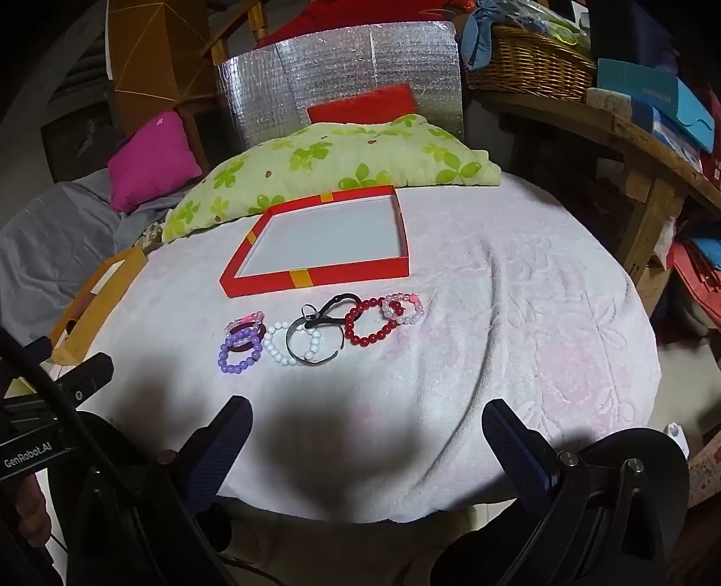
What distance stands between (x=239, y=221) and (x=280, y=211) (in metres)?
0.141

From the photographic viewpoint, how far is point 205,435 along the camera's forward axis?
0.072 meters

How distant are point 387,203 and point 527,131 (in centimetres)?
91.1

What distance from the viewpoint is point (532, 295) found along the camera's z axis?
0.297 metres

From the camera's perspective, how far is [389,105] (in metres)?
0.816

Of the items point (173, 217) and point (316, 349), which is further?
point (173, 217)

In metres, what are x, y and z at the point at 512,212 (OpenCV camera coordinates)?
(0.285, -0.205, 0.455)

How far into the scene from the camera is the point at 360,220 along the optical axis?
0.462m

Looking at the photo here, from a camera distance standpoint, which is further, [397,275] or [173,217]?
[173,217]

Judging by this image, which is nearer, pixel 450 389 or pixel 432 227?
pixel 450 389

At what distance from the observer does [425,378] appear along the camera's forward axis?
0.821ft

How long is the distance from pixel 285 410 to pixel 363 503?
11.7 centimetres

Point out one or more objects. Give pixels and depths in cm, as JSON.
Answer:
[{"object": "white blanket", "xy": [518, 316], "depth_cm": 27.8}]

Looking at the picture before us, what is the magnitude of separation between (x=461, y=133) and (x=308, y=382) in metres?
1.116

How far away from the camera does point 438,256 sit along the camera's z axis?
1.232ft

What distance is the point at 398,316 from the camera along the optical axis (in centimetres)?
29.7

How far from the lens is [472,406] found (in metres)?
0.230

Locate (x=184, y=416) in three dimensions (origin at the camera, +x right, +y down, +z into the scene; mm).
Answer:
(-212, 115, 258)
